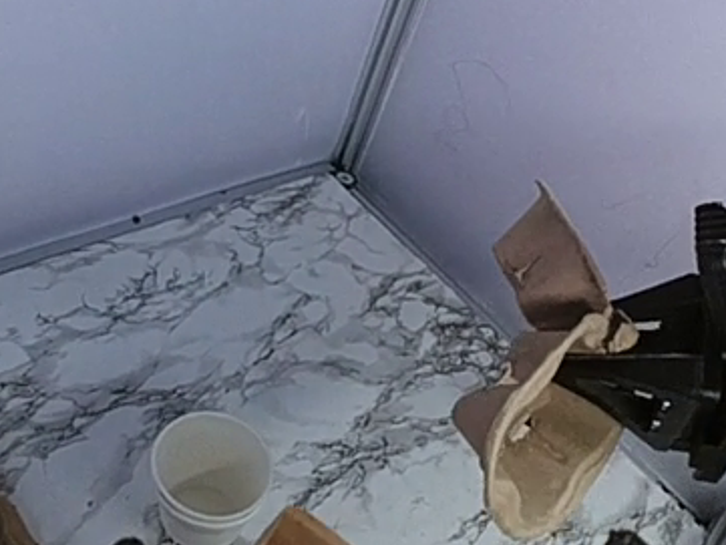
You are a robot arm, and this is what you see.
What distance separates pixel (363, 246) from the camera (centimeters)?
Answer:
88
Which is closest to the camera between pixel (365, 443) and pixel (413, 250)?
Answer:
pixel (365, 443)
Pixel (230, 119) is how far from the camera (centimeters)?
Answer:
81
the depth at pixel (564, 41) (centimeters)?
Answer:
71
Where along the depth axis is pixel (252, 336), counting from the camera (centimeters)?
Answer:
72
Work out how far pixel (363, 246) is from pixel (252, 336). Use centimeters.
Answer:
22
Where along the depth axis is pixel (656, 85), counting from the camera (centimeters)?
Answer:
65
